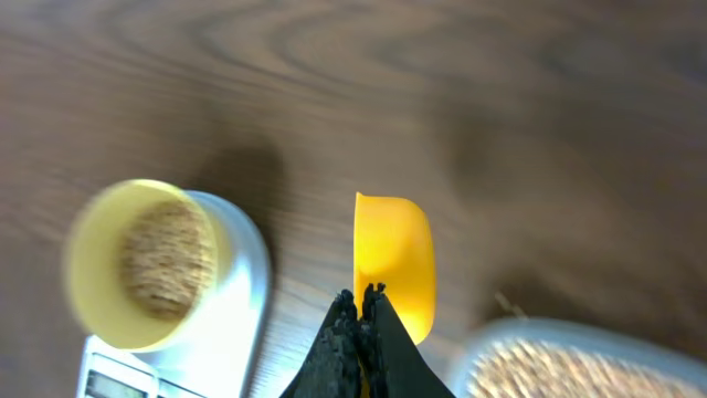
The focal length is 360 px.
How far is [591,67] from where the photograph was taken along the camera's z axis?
282 mm

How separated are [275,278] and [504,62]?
26.7cm

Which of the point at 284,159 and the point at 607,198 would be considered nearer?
the point at 607,198

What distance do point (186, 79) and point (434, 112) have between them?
0.811ft

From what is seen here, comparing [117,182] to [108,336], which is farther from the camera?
[117,182]

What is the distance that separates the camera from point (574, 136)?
0.278m

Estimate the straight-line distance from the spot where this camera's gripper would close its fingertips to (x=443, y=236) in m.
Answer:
0.210

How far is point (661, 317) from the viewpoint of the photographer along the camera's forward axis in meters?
0.253

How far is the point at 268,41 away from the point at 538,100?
247 mm

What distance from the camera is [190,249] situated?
281 millimetres

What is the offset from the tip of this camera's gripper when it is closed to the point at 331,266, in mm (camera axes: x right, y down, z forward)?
(-15, 25, 212)

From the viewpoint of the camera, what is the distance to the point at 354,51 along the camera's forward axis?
324 mm

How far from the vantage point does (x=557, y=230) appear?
0.273 metres

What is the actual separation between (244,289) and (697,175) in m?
0.349

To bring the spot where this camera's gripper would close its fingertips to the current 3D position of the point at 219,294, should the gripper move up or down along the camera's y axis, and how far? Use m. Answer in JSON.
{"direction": "down", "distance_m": 0.038}

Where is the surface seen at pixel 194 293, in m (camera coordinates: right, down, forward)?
(-0.120, 0.075, 0.276)

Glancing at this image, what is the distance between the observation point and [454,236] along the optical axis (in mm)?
289

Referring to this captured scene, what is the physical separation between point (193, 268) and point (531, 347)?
244 mm

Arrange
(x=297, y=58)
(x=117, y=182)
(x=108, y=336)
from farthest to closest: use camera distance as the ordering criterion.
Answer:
(x=117, y=182) → (x=297, y=58) → (x=108, y=336)

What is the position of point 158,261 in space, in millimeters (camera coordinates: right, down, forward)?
(-152, 51, 284)

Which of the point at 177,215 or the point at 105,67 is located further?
the point at 105,67

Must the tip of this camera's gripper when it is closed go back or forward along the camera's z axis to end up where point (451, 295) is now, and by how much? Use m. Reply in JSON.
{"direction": "forward", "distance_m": 0.189}

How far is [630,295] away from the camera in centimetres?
25.9

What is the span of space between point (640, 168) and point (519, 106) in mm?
98

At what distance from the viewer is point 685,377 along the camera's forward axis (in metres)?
0.192

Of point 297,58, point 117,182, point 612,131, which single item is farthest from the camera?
point 117,182

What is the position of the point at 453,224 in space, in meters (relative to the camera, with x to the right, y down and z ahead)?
(0.083, 0.023, 0.290)
